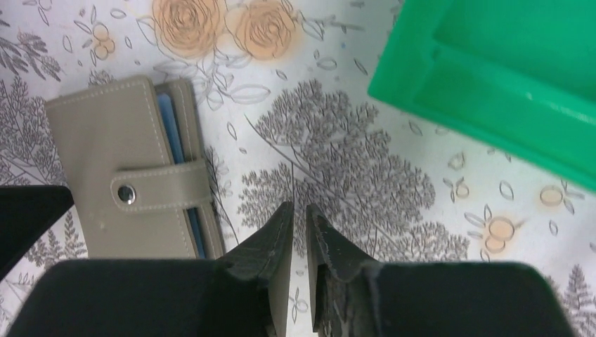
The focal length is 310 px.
Operator: Could you tell me the width of the strap? Roughly is fine. Write numbers in words.
Robot: twenty millimetres
Operator: How big is the strap along its longest side? Roughly is fine. Write numbers in words.
Robot: forty-eight millimetres
